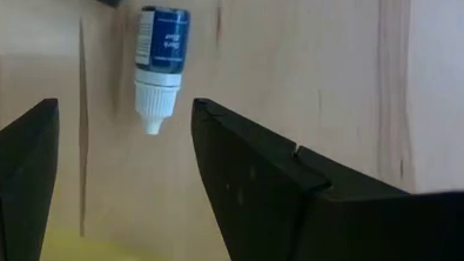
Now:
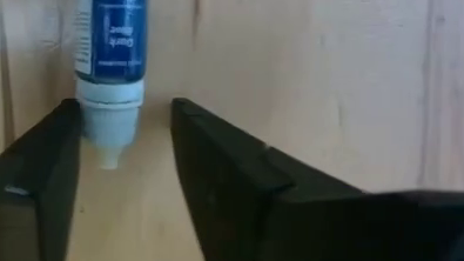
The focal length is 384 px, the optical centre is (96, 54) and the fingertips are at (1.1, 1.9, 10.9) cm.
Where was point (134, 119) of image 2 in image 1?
[173, 99]
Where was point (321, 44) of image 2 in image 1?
[305, 52]
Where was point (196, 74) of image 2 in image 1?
[218, 71]
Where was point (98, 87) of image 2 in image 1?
[152, 74]
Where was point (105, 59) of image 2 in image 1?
[159, 55]
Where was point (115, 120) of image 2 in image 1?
[160, 98]
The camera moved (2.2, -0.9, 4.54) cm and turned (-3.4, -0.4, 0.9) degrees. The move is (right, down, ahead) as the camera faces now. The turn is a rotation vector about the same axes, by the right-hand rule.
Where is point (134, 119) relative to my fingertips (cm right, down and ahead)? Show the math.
Match in image 1: (173, 99)
Lens distortion: small
Corrected for the turn = (173, 99) rotated by (3.4, 0.4, -0.9) degrees = (176, 75)
Disparity in y = 75 - 119 = -44 px
Pixels from centre = 75 - 54 = 21 px
Depth = (focal length * move down - pixels from centre * move ahead) / disparity = (384 * (-0.9) - 21 * 4.54) / (-44) = (-345.6 - 95.34) / (-44) = -440.94 / (-44) = 10.0 cm
Right of the camera = (x - centre x) * depth / focal length = (134 - 96) * 10.0 / 384 = 1.0 cm
Down from the camera = (y - centre y) * depth / focal length = (119 - 54) * 10.0 / 384 = 1.7 cm
From the fingertips = (right, down, depth) - fingertips = (1.0, 1.7, 10.0) - (1.1, 1.9, 10.9) = (-0.1, -0.2, -0.9) cm
Would the fingertips close on that exact spot? yes
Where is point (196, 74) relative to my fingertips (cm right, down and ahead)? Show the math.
Match in image 1: (218, 71)
Lens distortion: small
Corrected for the turn = (218, 71) rotated by (3.4, 0.4, -0.9) degrees = (221, 46)
Disparity in y = 46 - 74 = -28 px
Pixels from centre = 46 - 54 = -8 px
Depth = (focal length * move down - pixels from centre * move ahead) / disparity = (384 * (-0.9) - (-8) * 4.54) / (-28) = (-345.6 - (-36.32)) / (-28) = -309.28 / (-28) = 11.0 cm
Right of the camera = (x - centre x) * depth / focal length = (196 - 96) * 11.0 / 384 = 2.9 cm
Down from the camera = (y - centre y) * depth / focal length = (74 - 54) * 11.0 / 384 = 0.6 cm
From the fingertips = (right, down, depth) - fingertips = (2.9, 0.6, 11.0) - (1.1, 1.9, 10.9) = (1.8, -1.3, 0.1) cm
Would the fingertips close on that exact spot? maybe
